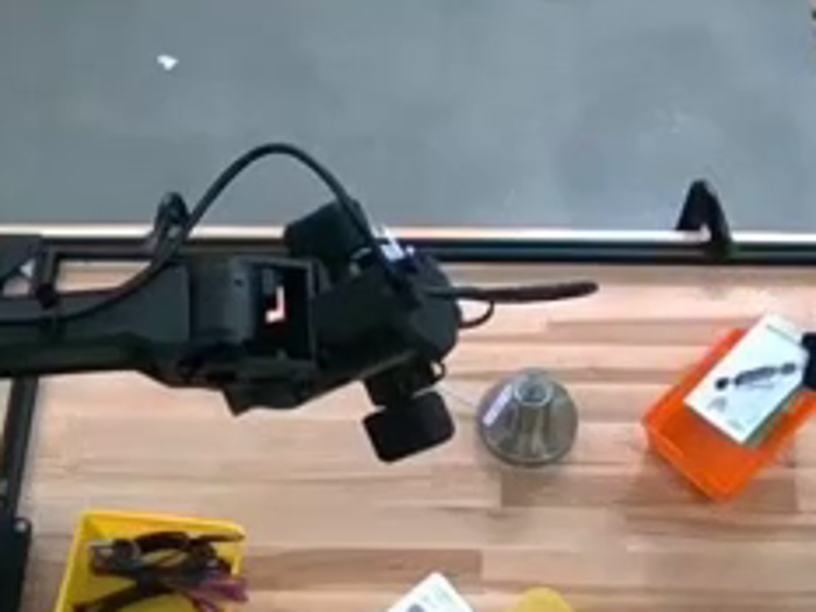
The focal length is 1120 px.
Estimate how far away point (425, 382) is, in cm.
81.5
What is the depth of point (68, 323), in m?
0.64
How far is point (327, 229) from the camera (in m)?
0.78
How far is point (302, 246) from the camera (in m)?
0.79
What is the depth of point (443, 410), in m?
0.80
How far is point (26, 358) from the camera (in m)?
0.64
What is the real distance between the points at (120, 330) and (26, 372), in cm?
6.6
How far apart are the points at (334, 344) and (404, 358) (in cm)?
4.3
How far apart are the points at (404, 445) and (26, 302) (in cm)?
27.9
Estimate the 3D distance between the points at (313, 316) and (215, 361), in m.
0.07
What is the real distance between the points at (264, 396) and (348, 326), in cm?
7.7
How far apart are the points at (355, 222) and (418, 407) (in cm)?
13.7
